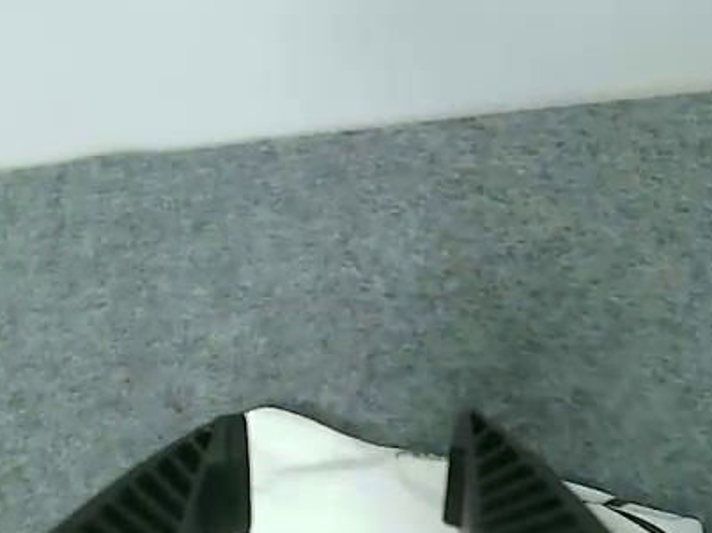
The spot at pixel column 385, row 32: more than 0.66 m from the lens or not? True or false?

false

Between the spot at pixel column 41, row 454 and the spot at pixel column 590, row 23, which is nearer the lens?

the spot at pixel column 41, row 454

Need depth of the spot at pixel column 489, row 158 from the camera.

0.406 m

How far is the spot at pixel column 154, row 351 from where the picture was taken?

0.367 m

